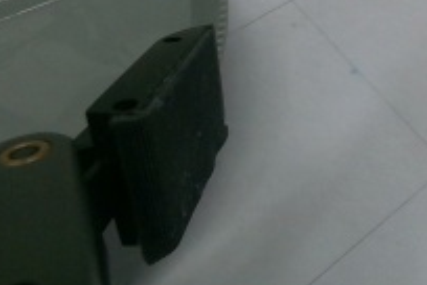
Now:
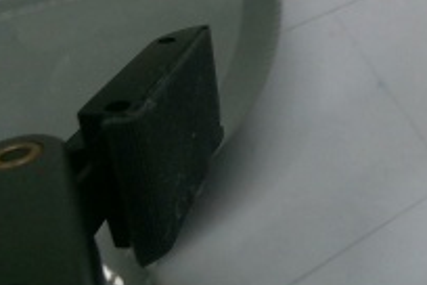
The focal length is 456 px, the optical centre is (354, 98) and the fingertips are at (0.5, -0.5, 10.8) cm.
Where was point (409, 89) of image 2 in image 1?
[387, 72]
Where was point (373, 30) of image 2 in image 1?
[340, 14]
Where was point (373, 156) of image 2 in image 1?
[356, 150]
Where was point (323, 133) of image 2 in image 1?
[297, 132]
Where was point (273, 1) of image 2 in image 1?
out of view
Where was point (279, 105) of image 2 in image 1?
[244, 109]
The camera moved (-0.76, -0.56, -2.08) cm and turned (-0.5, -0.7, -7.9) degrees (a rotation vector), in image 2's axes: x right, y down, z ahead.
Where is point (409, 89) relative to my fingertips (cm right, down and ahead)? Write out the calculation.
In image 1: (387, 72)
Lens distortion: small
With the camera's turn undone = (387, 72) rotated by (0.5, 0.7, 7.9) degrees = (396, 73)
Disparity in y = 73 − 89 = -16 px
Pixels from centre = 73 − 98 = -25 px
Depth = (focal length × move down − pixels from centre × move ahead) / disparity = (456 × (-0.56) − (-25) × (-2.08)) / (-16) = (-255.36 − 52) / (-16) = -307.36 / (-16) = 19.2 cm
Right of the camera = (x − centre x) × depth / focal length = (409 − 354) × 19.2 / 456 = 2.3 cm
Down from the camera = (y − centre y) × depth / focal length = (89 − 98) × 19.2 / 456 = -0.4 cm
From the fingertips = (right, down, depth) − fingertips = (2.3, -0.4, 19.2) − (0.5, -0.5, 10.8) = (1.8, 0.1, 8.4) cm
Between the fingers? no
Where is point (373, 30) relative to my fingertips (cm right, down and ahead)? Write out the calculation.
In image 1: (340, 14)
Lens distortion: small
With the camera's turn undone = (340, 14) rotated by (0.5, 0.7, 7.9) degrees = (358, 9)
Disparity in y = 9 − 30 = -21 px
Pixels from centre = 9 − 98 = -89 px
Depth = (focal length × move down − pixels from centre × move ahead) / disparity = (456 × (-0.56) − (-89) × (-2.08)) / (-21) = (-255.36 − 185.12) / (-21) = -440.48 / (-21) = 21.0 cm
Right of the camera = (x − centre x) × depth / focal length = (373 − 354) × 21.0 / 456 = 0.9 cm
Down from the camera = (y − centre y) × depth / focal length = (30 − 98) × 21.0 / 456 = -3.1 cm
From the fingertips = (right, down, depth) − fingertips = (0.9, -3.1, 21.0) − (0.5, -0.5, 10.8) = (0.4, -2.6, 10.2) cm
Between the fingers? no
